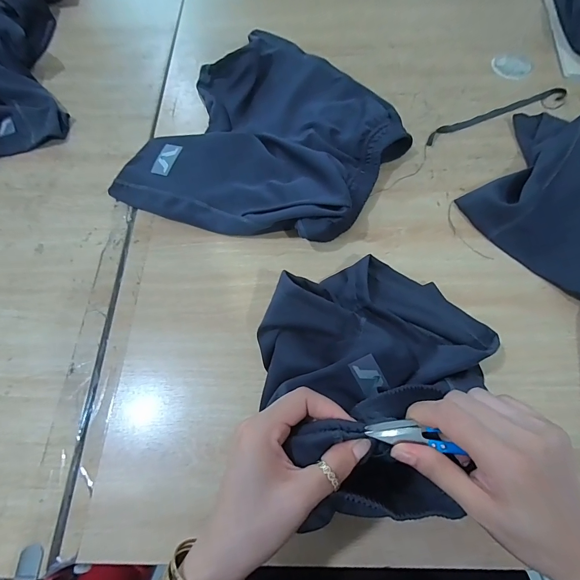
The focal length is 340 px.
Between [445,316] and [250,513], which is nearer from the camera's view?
[250,513]

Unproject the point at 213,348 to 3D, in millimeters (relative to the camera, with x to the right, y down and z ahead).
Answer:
(-90, 68, 399)

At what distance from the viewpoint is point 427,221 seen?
0.46 meters

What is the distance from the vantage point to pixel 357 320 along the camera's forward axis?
380 millimetres

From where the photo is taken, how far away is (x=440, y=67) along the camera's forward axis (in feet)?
1.93

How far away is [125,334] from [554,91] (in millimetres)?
739

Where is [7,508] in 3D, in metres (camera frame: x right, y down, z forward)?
(-0.280, 0.217, 0.337)

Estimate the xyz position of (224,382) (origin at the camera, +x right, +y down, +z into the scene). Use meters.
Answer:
(-0.074, 0.104, 0.384)

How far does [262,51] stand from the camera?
598mm

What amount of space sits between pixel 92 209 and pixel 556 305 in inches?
24.38

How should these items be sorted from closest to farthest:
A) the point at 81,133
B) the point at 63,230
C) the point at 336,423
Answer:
the point at 336,423
the point at 63,230
the point at 81,133

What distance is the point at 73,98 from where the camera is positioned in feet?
1.87

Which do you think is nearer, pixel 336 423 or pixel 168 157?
pixel 336 423

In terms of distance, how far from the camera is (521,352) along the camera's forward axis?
0.39 m

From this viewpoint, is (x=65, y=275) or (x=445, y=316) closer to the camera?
(x=445, y=316)

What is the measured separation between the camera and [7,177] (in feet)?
1.65

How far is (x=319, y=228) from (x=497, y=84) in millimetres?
433

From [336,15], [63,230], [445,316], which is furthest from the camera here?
[336,15]

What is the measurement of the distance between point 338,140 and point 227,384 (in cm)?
36.9

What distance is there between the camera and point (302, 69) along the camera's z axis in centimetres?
56.0

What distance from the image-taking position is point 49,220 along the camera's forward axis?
1.569 ft

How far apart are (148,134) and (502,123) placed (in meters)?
0.56

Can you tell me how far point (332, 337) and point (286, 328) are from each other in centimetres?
5.1
